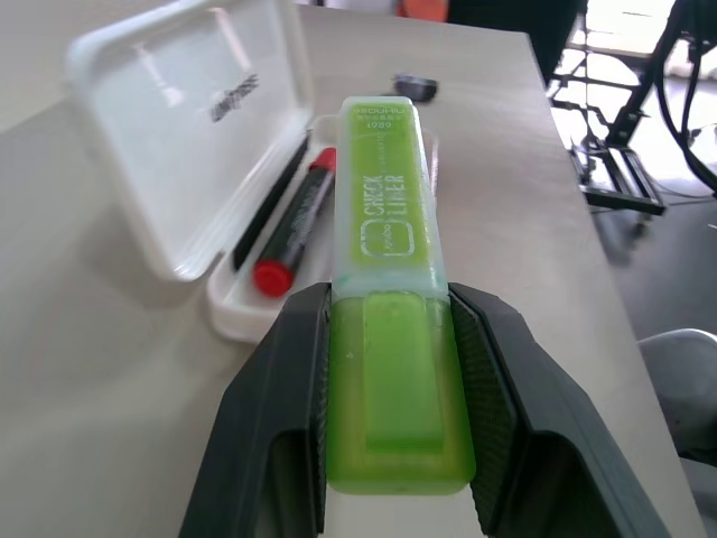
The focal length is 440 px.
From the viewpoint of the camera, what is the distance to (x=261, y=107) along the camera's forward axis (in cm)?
24.5

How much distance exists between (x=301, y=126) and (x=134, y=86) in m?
0.165

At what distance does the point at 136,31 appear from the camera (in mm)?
140

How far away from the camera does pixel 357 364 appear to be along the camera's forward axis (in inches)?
3.03

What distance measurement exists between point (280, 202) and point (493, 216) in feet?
0.410

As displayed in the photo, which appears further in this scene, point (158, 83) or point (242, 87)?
point (242, 87)

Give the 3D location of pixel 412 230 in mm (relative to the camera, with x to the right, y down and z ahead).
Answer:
(12, -9, 102)

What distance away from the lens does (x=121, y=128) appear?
138mm

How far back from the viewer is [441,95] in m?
0.408

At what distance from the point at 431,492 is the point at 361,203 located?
0.063 meters

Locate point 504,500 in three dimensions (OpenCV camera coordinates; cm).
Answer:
(2.1, 3.3, 6.3)

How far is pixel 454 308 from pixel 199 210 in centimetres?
13.2

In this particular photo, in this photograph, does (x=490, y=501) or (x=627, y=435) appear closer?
(x=490, y=501)

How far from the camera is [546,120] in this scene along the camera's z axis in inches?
15.18

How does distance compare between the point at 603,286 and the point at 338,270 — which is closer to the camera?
the point at 338,270

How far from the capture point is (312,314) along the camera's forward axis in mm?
80

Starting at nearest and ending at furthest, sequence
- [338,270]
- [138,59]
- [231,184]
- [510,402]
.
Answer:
1. [510,402]
2. [338,270]
3. [138,59]
4. [231,184]

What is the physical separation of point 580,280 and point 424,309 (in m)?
0.170

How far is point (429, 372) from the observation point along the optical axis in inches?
2.99

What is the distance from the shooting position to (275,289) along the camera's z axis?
0.189 meters

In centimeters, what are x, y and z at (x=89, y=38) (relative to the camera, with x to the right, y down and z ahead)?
(-7.6, -6.6, 12.4)

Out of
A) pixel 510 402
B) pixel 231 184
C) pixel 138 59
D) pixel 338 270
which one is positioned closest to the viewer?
pixel 510 402
